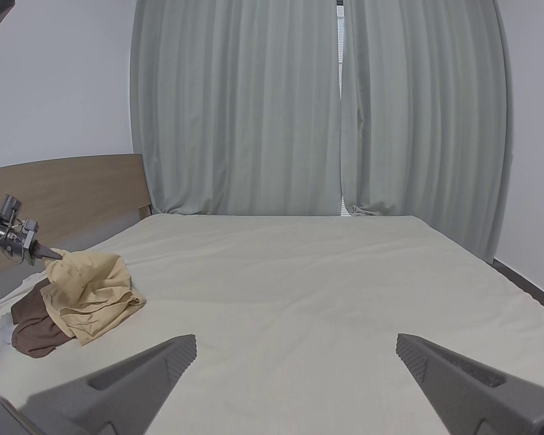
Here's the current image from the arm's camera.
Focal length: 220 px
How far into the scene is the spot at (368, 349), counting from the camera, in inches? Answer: 14.4 in.
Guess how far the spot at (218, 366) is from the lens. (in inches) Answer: 14.5 in.
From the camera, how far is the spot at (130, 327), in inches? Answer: 18.4 in.
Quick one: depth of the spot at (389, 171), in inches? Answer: 50.5 in.
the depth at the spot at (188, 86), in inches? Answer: 52.8 in.
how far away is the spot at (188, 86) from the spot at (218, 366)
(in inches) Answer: 63.5 in.
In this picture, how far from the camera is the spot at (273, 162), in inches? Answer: 55.8 in.
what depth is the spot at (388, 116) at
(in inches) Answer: 46.3 in.
